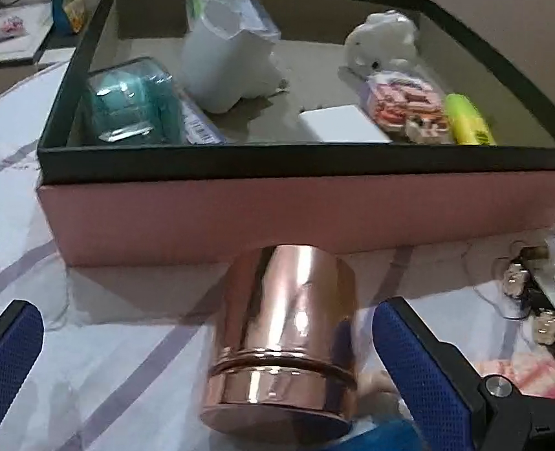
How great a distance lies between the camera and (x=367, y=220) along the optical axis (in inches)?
6.20

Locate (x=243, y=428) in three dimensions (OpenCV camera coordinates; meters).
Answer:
(-0.008, 0.061, 0.109)

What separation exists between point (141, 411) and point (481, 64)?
0.30 meters

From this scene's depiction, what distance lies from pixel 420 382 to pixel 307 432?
0.135 ft

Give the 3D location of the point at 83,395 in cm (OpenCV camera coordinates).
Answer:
(-6.1, 5.7, 11.1)

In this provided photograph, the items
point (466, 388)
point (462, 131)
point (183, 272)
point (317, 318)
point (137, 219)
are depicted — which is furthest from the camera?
point (462, 131)

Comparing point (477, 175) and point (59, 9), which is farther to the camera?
point (59, 9)

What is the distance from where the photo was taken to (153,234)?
13.7 centimetres

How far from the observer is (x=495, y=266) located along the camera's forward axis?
182mm

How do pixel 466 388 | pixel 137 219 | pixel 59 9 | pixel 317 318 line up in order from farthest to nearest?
pixel 59 9 > pixel 137 219 > pixel 317 318 > pixel 466 388

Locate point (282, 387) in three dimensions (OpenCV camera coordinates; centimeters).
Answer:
(0.2, 4.0, 9.4)

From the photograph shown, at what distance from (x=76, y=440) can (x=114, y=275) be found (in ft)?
0.22

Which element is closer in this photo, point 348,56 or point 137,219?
point 137,219

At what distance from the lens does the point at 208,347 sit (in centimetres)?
13.3

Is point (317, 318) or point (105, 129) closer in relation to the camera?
point (317, 318)

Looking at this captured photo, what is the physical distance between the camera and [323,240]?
0.526ft

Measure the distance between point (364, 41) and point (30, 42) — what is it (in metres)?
0.90

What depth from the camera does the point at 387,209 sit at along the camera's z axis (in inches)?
6.11

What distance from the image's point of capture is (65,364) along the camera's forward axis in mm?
116

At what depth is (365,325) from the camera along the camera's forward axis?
0.496 ft

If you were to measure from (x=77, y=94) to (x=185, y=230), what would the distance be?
0.07 m

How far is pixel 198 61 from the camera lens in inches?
7.54

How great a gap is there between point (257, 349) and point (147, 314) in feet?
0.18
